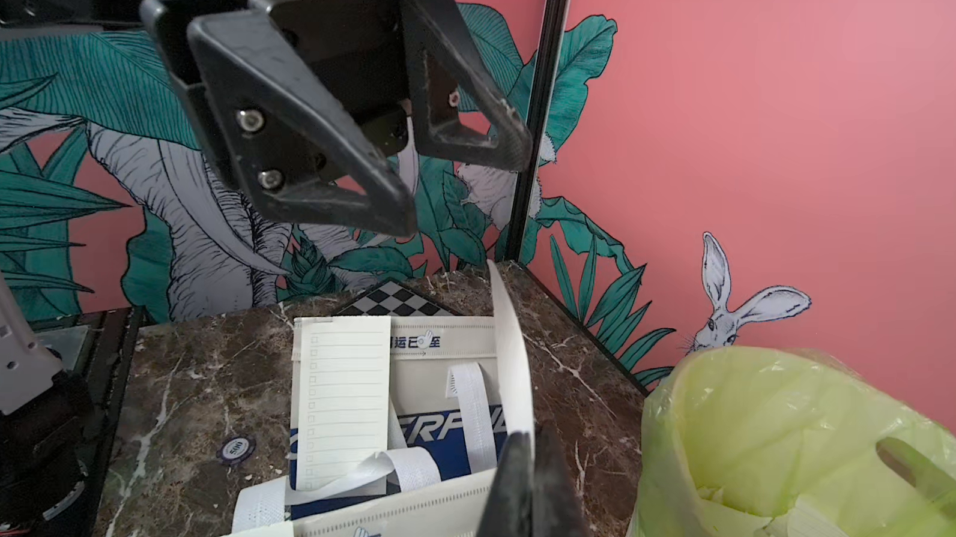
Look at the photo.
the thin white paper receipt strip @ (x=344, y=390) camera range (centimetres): 34
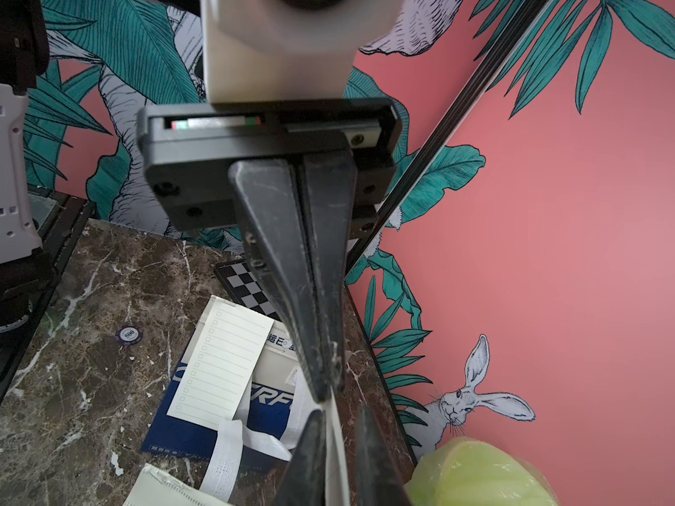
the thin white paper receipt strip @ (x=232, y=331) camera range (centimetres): 33
